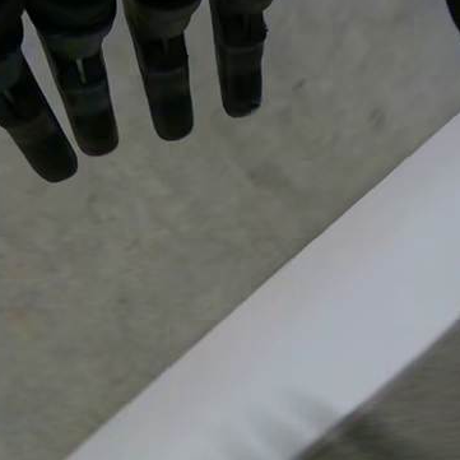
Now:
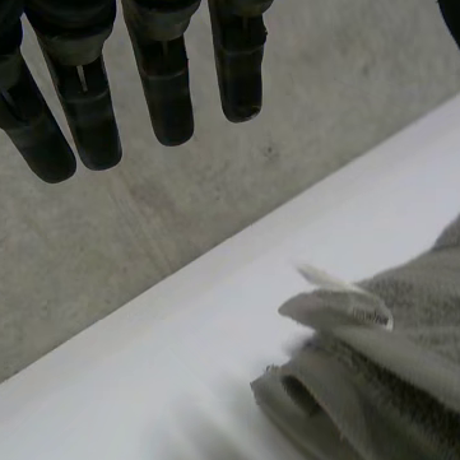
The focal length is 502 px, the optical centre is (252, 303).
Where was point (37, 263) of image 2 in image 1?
[171, 258]
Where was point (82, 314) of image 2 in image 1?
[218, 304]
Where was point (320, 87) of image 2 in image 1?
[417, 42]
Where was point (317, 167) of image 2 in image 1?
[424, 125]
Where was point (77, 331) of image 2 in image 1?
[215, 323]
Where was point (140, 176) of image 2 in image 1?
[257, 158]
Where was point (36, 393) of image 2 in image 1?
[203, 382]
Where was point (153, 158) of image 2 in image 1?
[267, 139]
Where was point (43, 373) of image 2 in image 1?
[200, 365]
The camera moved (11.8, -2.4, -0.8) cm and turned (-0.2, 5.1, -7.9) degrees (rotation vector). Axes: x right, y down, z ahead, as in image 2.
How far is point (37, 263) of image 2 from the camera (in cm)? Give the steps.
Same point in image 1: (171, 258)
Lens distortion: small
Without the rotation = (171, 258) rotated by (0.2, -5.1, 7.9) degrees = (132, 241)
Disparity in x = 132 - 37 = 95 px
Pixels from centre = 132 - 252 = -120 px
Depth = (focal length · move right - pixels from centre · move ahead) / disparity = (502 · 11.8 - (-120) · (-0.8)) / 95 = (5923.6 - 96) / 95 = 5827.6 / 95 = 61.3 cm
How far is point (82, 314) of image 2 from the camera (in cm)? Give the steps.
Same point in image 1: (218, 304)
Lens distortion: small
Without the rotation = (218, 304) rotated by (0.2, -5.1, 7.9) degrees = (173, 294)
Disparity in x = 173 - 82 = 91 px
Pixels from centre = 173 - 252 = -79 px
Depth = (focal length · move right - pixels from centre · move ahead) / disparity = (502 · 11.8 - (-79) · (-0.8)) / 91 = (5923.6 - 63.2) / 91 = 5860.4 / 91 = 64.4 cm
